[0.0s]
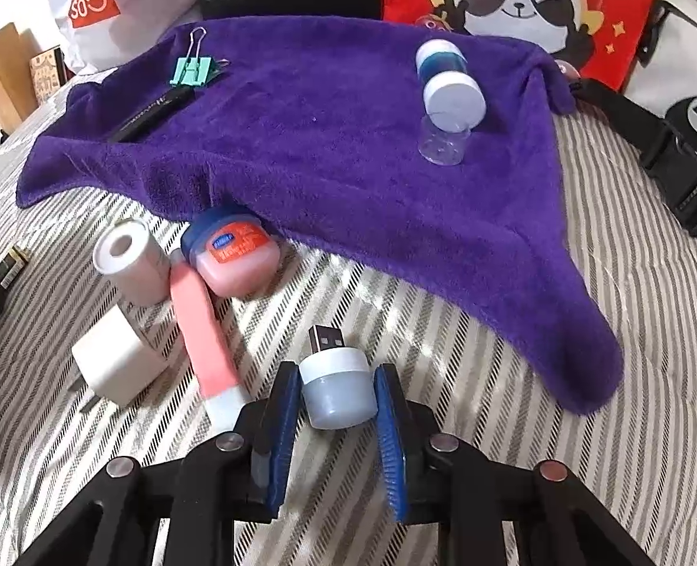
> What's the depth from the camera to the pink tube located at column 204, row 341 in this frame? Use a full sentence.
The depth of the pink tube located at column 204, row 341 is 0.127 metres.
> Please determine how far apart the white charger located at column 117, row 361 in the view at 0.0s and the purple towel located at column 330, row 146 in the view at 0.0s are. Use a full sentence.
A string stretched from the white charger located at column 117, row 361 in the view at 0.0s to the purple towel located at column 330, row 146 in the view at 0.0s would measure 0.154 metres.
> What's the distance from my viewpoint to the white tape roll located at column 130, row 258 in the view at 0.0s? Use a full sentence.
From where the picture was taken, the white tape roll located at column 130, row 258 in the view at 0.0s is about 0.126 metres away.
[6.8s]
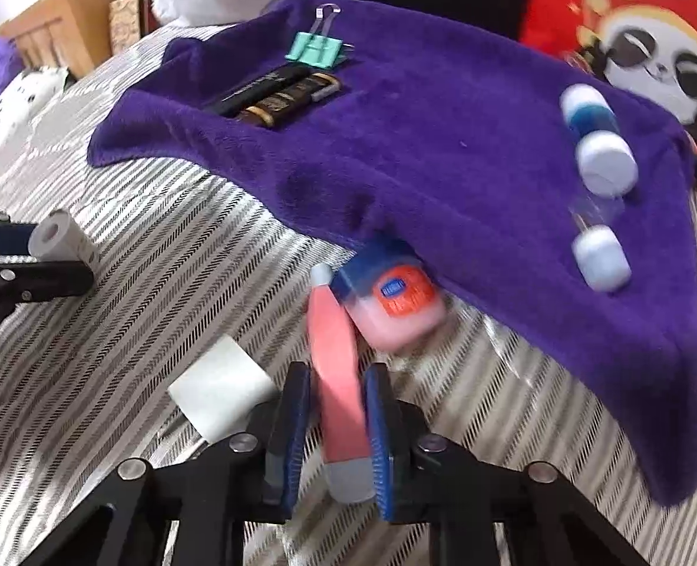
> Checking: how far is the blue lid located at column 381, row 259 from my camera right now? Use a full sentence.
The depth at the blue lid located at column 381, row 259 is 0.128 metres.
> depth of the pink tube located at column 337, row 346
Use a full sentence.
From the lens, the pink tube located at column 337, row 346 is about 0.123 metres away.
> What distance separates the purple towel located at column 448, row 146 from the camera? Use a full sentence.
From the lens, the purple towel located at column 448, row 146 is about 0.185 metres away.
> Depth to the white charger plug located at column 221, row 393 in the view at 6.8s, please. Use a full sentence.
The camera is separated from the white charger plug located at column 221, row 393 in the view at 6.8s by 0.100 metres.
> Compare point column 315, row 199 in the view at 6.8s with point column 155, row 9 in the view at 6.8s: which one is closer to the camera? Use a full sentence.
Of point column 155, row 9 in the view at 6.8s and point column 315, row 199 in the view at 6.8s, the one nearer the lens is point column 315, row 199 in the view at 6.8s.
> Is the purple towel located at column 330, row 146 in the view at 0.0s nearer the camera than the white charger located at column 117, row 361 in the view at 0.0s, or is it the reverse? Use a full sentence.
Between the purple towel located at column 330, row 146 in the view at 0.0s and the white charger located at column 117, row 361 in the view at 0.0s, the one more in the foreground is the white charger.
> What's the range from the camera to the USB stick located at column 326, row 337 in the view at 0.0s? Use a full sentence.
The picture puts the USB stick located at column 326, row 337 in the view at 0.0s at a depth of 0.123 metres.
